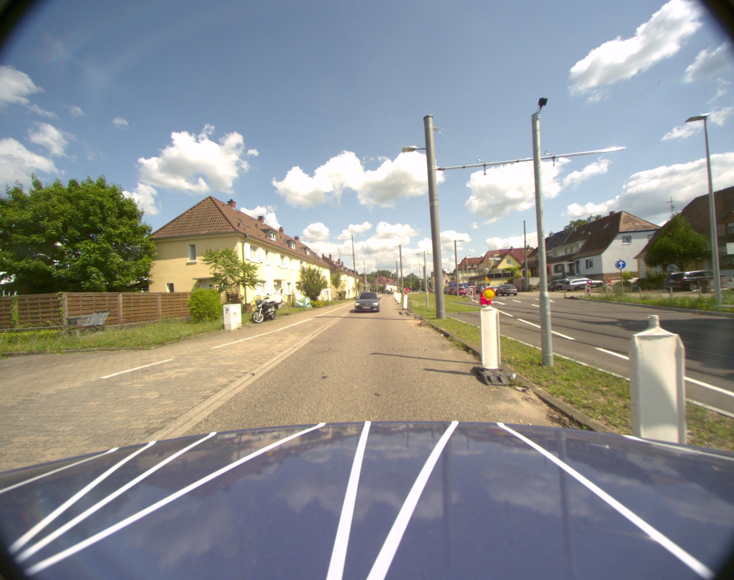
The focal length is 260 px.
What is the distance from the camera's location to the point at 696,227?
2560 cm

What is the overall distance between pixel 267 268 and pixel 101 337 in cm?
1506

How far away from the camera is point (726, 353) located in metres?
5.52

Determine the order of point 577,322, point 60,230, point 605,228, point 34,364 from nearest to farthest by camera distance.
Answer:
point 34,364 < point 577,322 < point 60,230 < point 605,228

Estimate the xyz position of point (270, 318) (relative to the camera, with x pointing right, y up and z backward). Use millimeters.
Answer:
(-5502, -1411, -14488)

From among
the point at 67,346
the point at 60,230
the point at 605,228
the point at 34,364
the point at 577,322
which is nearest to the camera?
the point at 34,364

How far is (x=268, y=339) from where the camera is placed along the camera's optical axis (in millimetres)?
9369

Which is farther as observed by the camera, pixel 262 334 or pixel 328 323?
pixel 328 323

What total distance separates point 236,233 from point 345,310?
1011cm

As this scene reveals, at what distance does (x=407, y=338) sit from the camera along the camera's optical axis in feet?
28.0

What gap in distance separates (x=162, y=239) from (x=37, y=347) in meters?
14.0

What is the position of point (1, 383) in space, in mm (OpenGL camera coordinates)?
(-7634, -1882, -5359)

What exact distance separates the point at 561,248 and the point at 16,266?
6170 centimetres

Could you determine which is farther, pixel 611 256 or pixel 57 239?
pixel 611 256

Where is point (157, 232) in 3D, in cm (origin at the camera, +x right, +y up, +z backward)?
(-1691, 480, -2062)

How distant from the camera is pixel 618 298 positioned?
1707cm

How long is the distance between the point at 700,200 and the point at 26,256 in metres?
57.3

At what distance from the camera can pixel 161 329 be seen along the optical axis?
1071cm

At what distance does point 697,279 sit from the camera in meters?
19.2

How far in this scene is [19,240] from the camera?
47.7 ft

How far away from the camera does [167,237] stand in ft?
66.2

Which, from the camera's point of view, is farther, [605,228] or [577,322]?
[605,228]

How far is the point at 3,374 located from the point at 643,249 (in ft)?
156
